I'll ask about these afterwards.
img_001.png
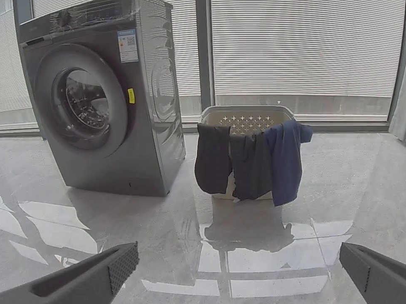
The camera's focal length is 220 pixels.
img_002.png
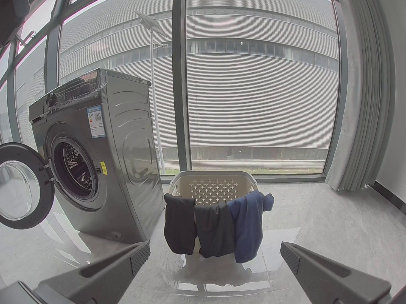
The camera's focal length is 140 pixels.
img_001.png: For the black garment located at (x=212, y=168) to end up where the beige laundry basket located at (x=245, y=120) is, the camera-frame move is 5.3 in to the right, 7.7 in up and 9.1 in forward.
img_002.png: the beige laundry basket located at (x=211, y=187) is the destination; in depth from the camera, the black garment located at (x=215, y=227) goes farther
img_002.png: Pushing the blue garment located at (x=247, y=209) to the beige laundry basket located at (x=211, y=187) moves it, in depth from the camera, farther
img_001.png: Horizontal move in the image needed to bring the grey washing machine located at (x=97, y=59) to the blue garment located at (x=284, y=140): right.
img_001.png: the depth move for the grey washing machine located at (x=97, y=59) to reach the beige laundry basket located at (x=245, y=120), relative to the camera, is farther
